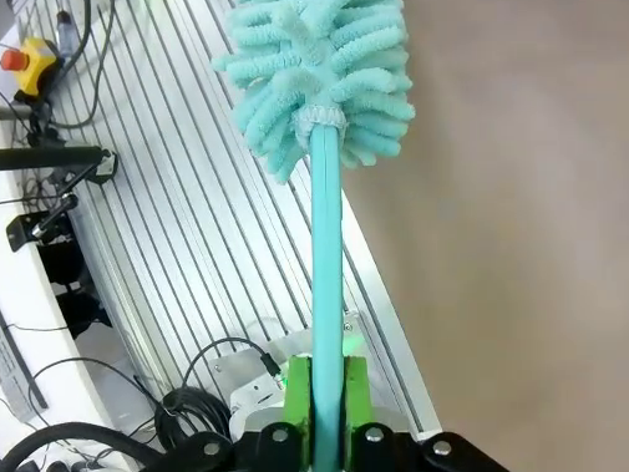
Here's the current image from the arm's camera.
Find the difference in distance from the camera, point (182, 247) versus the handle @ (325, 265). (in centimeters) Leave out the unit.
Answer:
48.1
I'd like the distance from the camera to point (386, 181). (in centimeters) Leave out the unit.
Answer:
35.3
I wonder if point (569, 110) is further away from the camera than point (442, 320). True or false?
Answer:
false
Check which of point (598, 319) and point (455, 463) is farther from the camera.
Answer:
point (598, 319)
